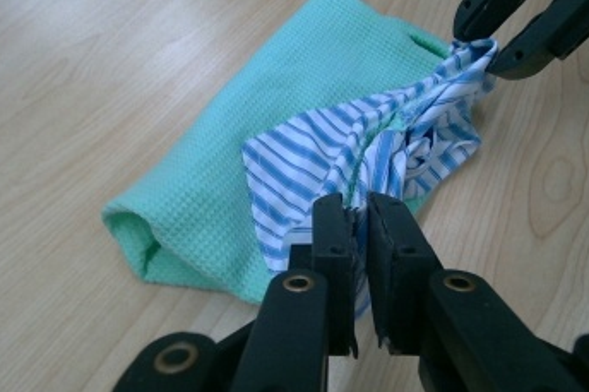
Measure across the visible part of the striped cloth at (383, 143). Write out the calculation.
Actual size ≈ 11.9 cm
Opposite edges: (251, 212), (491, 88)
Apparent size = sqrt((491 - 251)^2 + (212 - 88)^2) = 270 px
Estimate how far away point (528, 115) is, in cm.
18.3
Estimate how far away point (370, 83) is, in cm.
18.7
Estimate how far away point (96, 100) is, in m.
0.21
